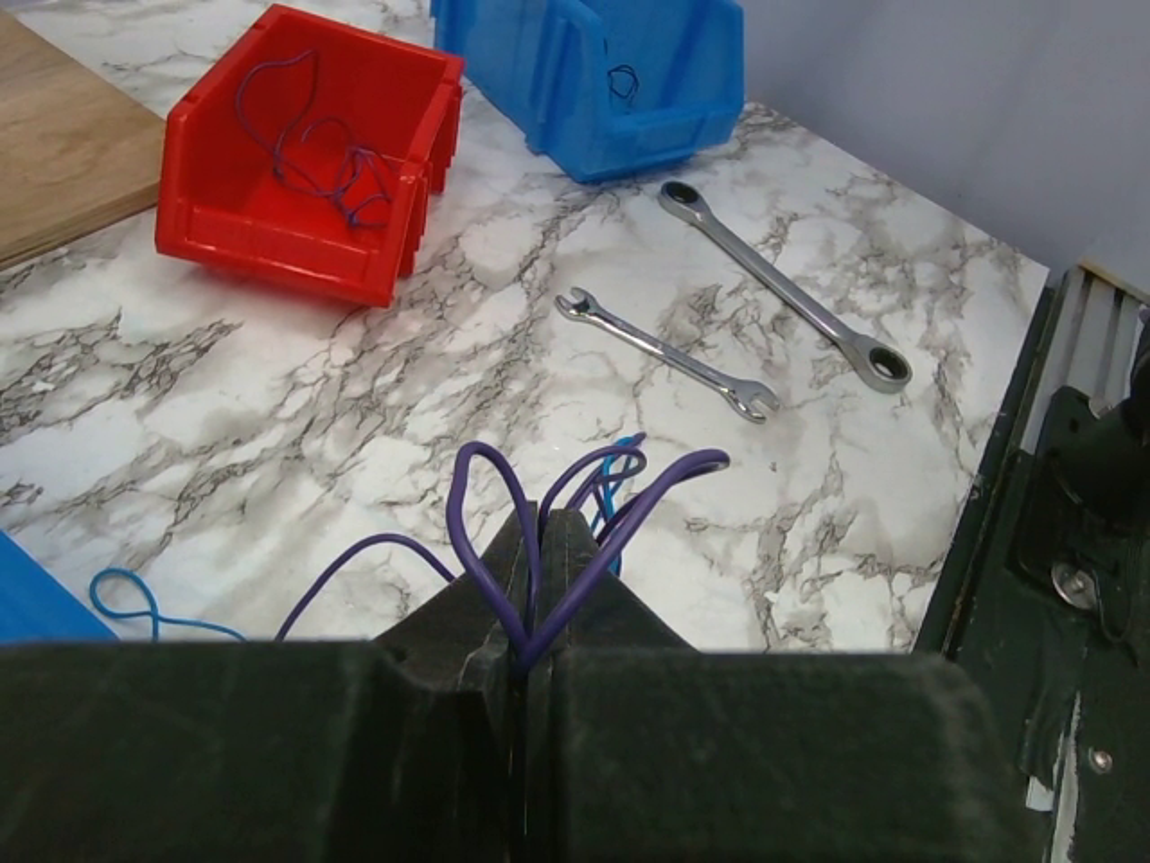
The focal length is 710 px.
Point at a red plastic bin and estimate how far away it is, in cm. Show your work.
Position in the image: (385, 94)
Opposite edges: (170, 115), (442, 188)
Apparent size = √((442 − 170)² + (188 − 115)²) = 282 px
Physical size ≈ 16.9 cm
Depth = focal length × physical size ÷ apparent size = 710 × 16.9 ÷ 282 = 42.5 cm
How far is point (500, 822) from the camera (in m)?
0.070
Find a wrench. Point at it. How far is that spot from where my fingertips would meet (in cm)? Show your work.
Where the fingertips would meet: at (549, 529), depth ≈ 14.9 cm
Wrench: at (884, 369), depth ≈ 48.1 cm
Ahead = object depth − fingertip depth = 48.1 − 14.9 = 33.2 cm
Right of the fingertips ≈ 21.6 cm
Down from the fingertips ≈ -6.7 cm
Distance = √(ahead² + right² + down²) = √(33.2² + 21.6² + (-6.7)²) = 40.2 cm
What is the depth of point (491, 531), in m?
0.332
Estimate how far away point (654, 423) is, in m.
0.399
